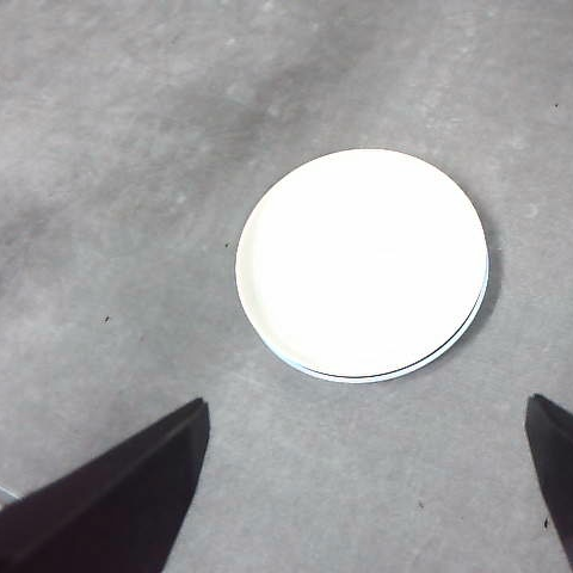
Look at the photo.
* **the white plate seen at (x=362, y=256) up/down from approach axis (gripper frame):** down by 7 centimetres
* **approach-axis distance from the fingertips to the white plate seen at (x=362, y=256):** 34 centimetres
